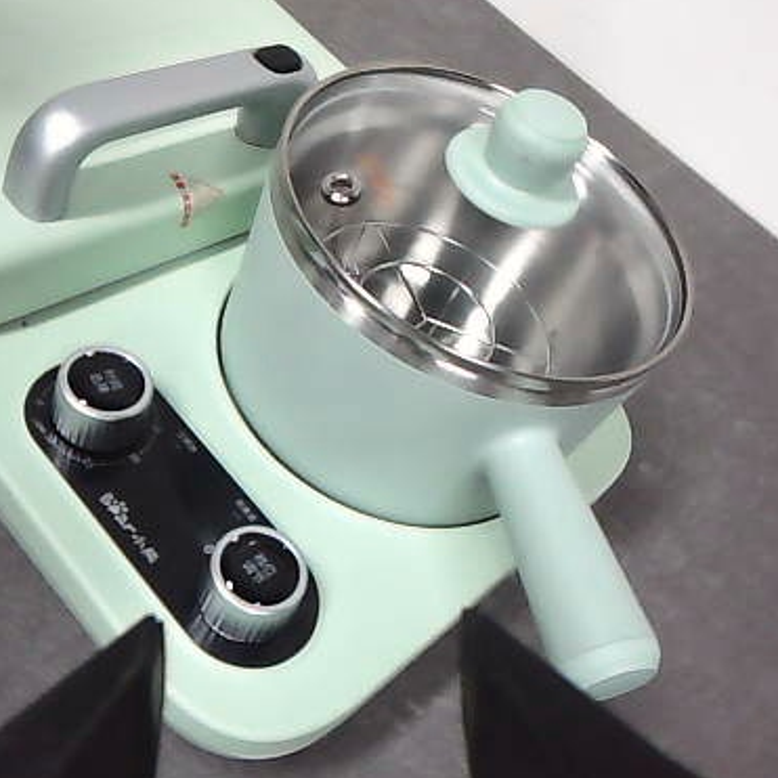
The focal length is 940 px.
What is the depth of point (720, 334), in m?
0.598
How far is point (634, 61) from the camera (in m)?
0.717
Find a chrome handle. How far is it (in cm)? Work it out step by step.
Position in the image: (263, 80)
Edge pixels: (5, 174), (310, 69)
Apparent size = √((310 - 5)² + (174 - 69)²) = 323 px
Actual size ≈ 12.8 cm
Depth = focal length · actual size / apparent size = 940 · 12.8 / 323 = 37.3 cm
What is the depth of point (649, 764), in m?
0.083
